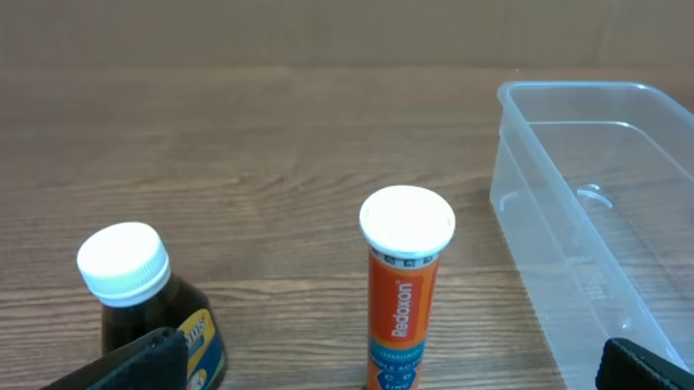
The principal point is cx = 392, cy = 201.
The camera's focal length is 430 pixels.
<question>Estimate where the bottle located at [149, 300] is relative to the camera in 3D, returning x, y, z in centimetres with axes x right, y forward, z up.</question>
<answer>(-10.0, 17.5, -4.1)</answer>
